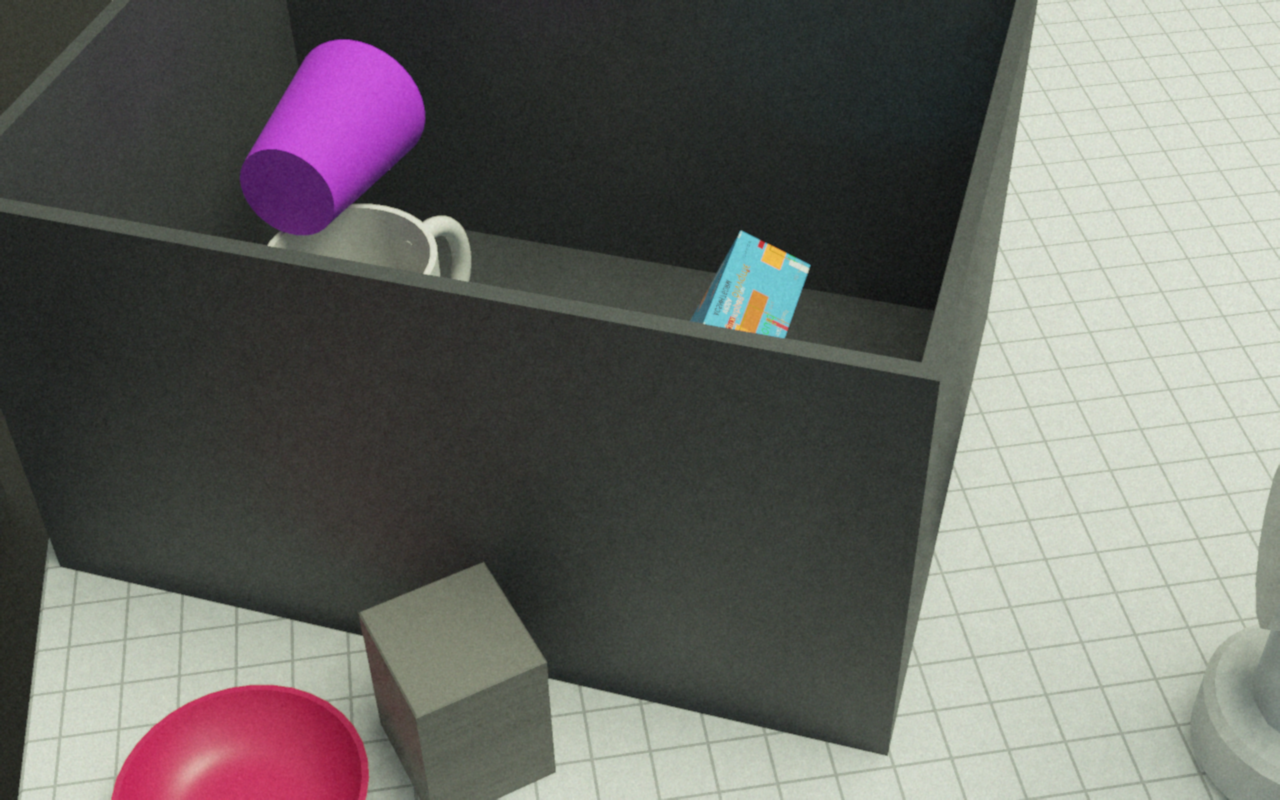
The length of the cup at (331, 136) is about 10 centimetres.
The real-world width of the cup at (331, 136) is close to 6 centimetres.
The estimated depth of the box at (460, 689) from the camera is 68 centimetres.
